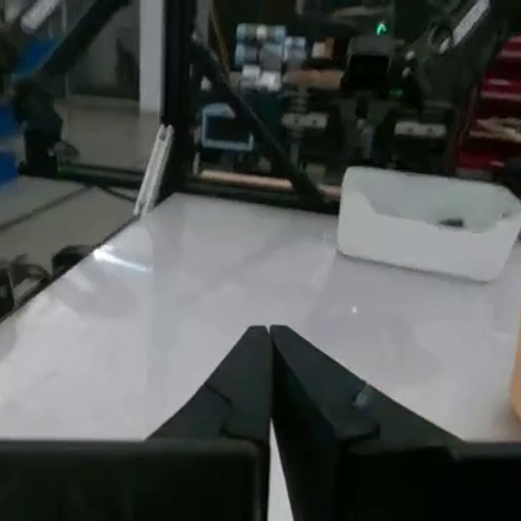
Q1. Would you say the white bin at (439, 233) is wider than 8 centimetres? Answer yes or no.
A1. Yes.

